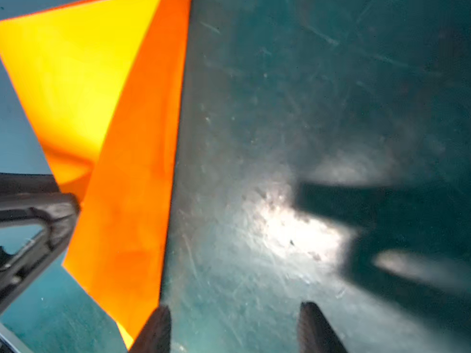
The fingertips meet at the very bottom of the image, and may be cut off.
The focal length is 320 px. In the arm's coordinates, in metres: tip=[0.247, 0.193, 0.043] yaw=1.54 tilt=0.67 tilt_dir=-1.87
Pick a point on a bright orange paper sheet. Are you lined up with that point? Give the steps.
Bright orange paper sheet: at (93, 57)
Going straight down, the gripper lands at: (274, 266)
Error right in the image ≈ -0.072 m
Error up in the image ≈ 0.068 m
Image right, in the arm's axes = (cos(yaw), sin(yaw)) = (cos(1.54), sin(1.54)) = (0.031, 1.000)
Image up, in the arm's axes = (-sin(yaw), cos(yaw)) = (-1.000, 0.031)
Move = error right × image right + error up × image up = -0.072 × (0.031, 1.000) + 0.068 × (-1.000, 0.031) = (-0.070, -0.070) m
Goal = tip + move = (0.247, 0.193) + (-0.070, -0.070) = (0.177, 0.123) m
Length of the move = √((-0.070)² + (-0.070)²) = 0.099 m
Lined up (within 0.02 m)? 0.099 ≥ 0.02, so no
